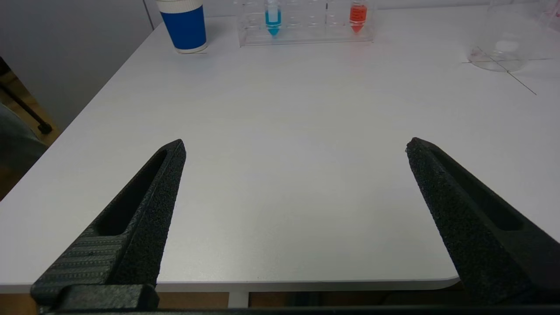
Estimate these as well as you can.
I want to know how far the spot at pixel [425, 188] is from the camera. In cm, please. Answer: about 10.7 cm
In this photo, does the spot at pixel [39, 14] lie less than 120 cm from the point the shot was taken from? (yes/no) Answer: yes
Tell me by how much the spot at pixel [392, 45] is farther from the camera than the spot at pixel [420, 152]. In cm, please. Answer: about 36.8 cm
Checking: how far is the spot at pixel [308, 152] from my camera right now? In cm, please. Answer: about 30.3 cm
Which sits further from the lens, the spot at pixel [550, 164] or the spot at pixel [438, 29]? Answer: the spot at pixel [438, 29]
How far do you reckon the spot at pixel [550, 164] is from the spot at pixel [39, 14]? In cm, please. Answer: about 101.4 cm
Could you work out the distance between the spot at pixel [392, 45] and the spot at pixel [425, 188]? In cm, please. Answer: about 44.6 cm
